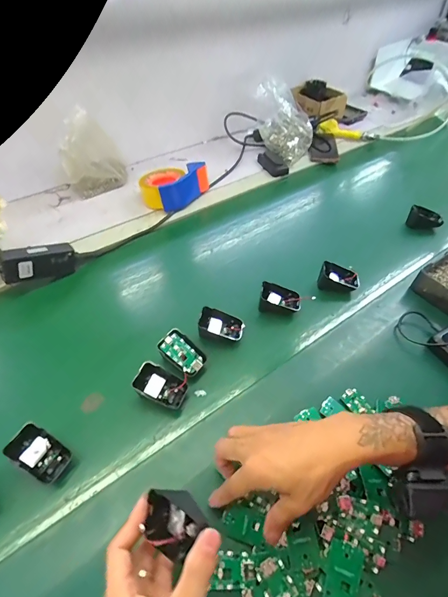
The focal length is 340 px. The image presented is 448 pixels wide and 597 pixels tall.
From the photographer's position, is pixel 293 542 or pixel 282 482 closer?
pixel 282 482

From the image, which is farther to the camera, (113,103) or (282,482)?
(113,103)

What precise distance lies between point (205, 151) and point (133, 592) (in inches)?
36.50

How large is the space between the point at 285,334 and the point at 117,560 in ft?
1.26

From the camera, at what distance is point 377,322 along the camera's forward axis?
55.2cm

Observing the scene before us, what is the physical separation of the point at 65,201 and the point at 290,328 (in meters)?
0.60

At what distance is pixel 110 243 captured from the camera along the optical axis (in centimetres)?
70.1

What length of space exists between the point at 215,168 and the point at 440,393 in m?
0.72

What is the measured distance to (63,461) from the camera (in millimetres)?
406

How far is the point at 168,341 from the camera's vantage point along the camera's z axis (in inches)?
19.41

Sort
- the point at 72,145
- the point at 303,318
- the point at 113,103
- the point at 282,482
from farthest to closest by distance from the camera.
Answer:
the point at 113,103 → the point at 72,145 → the point at 303,318 → the point at 282,482

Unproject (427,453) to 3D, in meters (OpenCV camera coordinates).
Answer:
(0.188, 0.143, 0.311)

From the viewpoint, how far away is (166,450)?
1.357 feet

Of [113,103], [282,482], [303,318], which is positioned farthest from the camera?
[113,103]

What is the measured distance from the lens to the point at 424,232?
0.75 meters

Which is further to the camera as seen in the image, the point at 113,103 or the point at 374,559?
the point at 113,103

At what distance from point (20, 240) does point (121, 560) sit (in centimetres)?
70.6

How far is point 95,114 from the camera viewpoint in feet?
3.57

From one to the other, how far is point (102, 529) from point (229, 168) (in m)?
0.81

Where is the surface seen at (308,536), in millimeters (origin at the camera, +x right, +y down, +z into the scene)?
(86, 244, 345)

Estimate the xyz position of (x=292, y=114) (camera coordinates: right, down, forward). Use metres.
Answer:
(0.190, -0.510, 0.931)

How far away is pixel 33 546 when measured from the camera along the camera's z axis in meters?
0.35

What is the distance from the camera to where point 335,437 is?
31.0 centimetres
